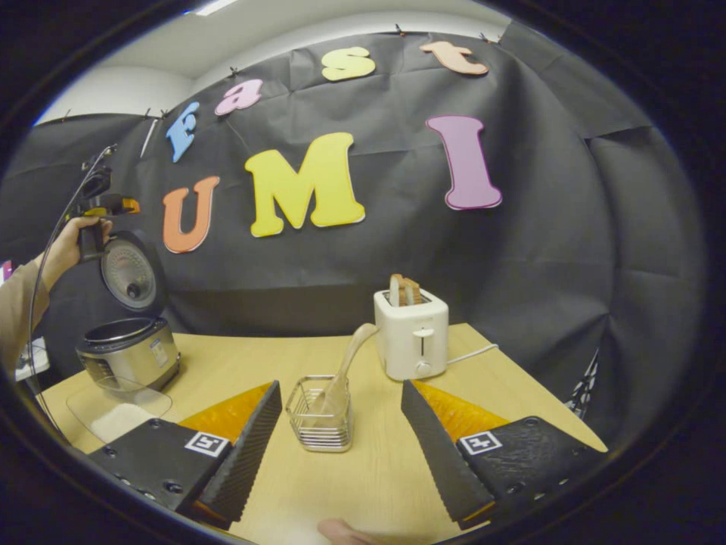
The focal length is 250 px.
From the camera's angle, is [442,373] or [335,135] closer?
[442,373]

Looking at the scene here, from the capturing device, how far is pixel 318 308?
2.225ft

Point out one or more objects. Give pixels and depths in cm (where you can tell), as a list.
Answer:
- wire chopstick holder [318, 414]
- pale wooden spoon [345, 369]: 31.4 cm

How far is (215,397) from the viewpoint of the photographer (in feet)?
1.226

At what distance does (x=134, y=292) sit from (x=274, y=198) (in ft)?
1.627

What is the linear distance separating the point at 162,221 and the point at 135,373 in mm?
749

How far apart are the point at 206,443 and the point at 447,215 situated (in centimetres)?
64.5

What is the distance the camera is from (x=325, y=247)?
65.5 centimetres

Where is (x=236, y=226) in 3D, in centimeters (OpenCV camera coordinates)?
(-38.9, -17.3, 70.0)

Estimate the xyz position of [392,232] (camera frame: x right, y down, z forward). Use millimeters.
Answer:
(77, -115, 621)

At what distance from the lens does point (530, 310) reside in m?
0.571

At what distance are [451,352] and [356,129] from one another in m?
0.710

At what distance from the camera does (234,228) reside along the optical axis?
701mm

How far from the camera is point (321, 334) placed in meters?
0.696

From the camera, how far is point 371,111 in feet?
1.965

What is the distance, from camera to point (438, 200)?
0.589m

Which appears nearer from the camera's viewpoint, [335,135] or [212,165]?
[335,135]

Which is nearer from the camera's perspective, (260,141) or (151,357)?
(151,357)
